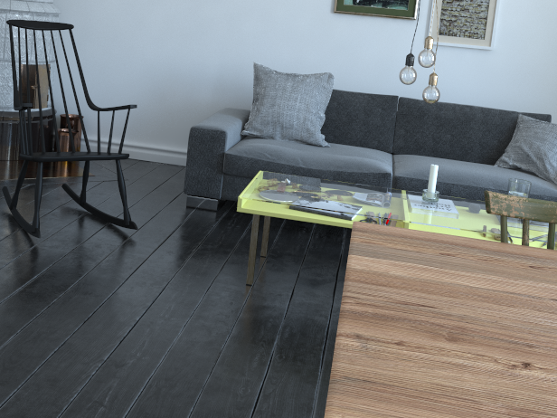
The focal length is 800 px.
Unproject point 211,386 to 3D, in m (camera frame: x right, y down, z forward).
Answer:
(-0.21, 0.55, 2.60)

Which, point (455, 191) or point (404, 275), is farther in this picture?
point (455, 191)

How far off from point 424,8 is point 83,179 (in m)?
2.60

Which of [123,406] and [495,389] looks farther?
[123,406]

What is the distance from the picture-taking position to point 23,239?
12.3 ft

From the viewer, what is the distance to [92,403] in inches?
94.7

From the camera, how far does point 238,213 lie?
4697mm

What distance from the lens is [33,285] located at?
3227 millimetres

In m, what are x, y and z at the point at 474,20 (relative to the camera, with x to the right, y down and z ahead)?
(1.32, -1.26, 5.33)

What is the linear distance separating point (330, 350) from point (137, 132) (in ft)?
10.7

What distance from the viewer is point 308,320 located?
323 centimetres

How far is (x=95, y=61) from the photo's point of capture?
5725 millimetres

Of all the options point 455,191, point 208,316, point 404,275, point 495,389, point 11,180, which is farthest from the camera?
point 11,180

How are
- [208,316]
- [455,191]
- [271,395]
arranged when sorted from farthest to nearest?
1. [455,191]
2. [208,316]
3. [271,395]

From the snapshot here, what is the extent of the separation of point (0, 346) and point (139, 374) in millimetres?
484

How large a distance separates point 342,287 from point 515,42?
2.56 meters

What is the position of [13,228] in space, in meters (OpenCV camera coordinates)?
(-1.31, 0.10, 3.91)

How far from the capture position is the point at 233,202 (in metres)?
4.94

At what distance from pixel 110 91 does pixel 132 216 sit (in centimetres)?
173

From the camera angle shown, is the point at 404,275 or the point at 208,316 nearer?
the point at 404,275

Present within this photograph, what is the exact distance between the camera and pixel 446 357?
1.23 meters

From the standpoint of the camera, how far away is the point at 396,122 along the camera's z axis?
517 centimetres

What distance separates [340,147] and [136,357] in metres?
2.55
